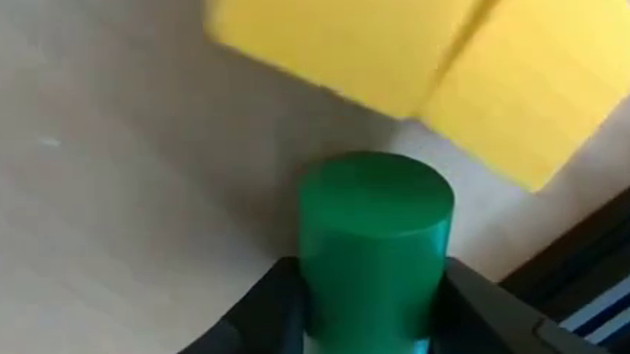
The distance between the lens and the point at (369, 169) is 0.093 meters.
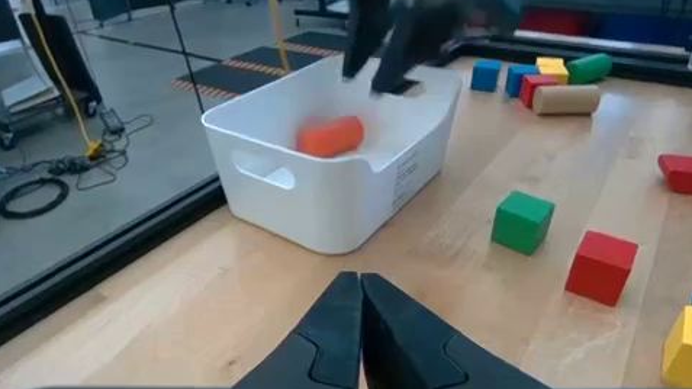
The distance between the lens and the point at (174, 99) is 3.008 meters.
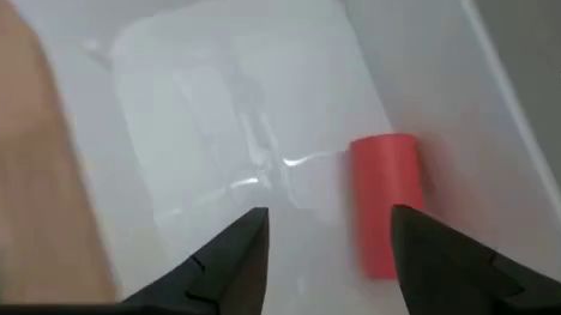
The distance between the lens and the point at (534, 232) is 0.122 meters.
